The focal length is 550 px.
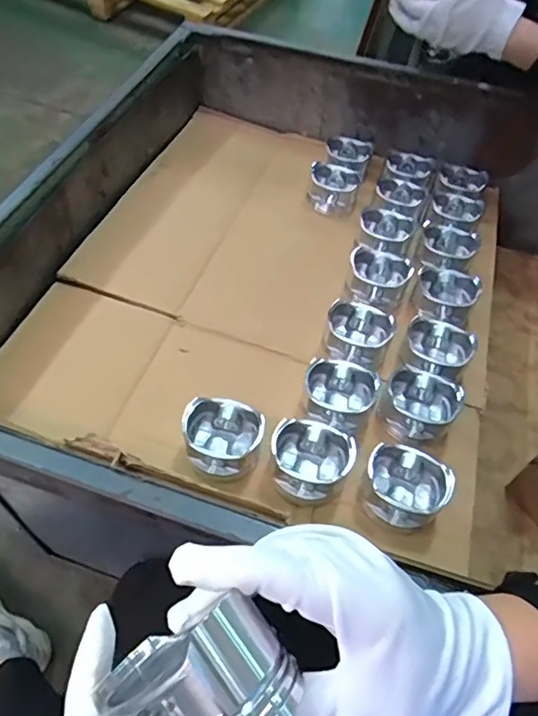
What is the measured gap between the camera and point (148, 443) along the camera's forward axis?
551 mm

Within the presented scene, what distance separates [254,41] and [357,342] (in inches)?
20.22

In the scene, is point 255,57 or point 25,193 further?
point 255,57

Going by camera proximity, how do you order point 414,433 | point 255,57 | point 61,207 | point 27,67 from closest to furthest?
1. point 414,433
2. point 61,207
3. point 255,57
4. point 27,67

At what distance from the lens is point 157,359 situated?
2.000 ft

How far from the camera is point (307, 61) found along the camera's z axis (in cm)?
80.5

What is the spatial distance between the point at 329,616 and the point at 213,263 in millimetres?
531

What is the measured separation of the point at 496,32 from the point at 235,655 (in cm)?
75.8

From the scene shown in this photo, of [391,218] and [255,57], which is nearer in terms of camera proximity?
[391,218]

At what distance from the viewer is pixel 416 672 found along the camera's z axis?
24.2 centimetres

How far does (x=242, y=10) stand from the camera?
6.595 feet

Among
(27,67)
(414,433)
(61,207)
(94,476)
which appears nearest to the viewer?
(94,476)

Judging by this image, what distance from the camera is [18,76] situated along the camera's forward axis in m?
1.762

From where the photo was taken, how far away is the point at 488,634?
11.08 inches

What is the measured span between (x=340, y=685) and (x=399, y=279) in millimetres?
528

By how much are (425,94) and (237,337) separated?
47.4 centimetres

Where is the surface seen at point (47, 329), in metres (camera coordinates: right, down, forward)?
(-0.248, -0.032, 0.614)

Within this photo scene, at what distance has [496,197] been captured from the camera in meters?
0.835

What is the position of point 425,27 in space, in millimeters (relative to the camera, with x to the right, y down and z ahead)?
(204, -430, 713)

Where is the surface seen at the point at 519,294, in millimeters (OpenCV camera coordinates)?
(399, -102, 881)

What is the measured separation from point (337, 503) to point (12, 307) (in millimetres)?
408

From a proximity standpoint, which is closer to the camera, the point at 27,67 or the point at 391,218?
the point at 391,218

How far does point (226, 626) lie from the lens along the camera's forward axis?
0.235 meters
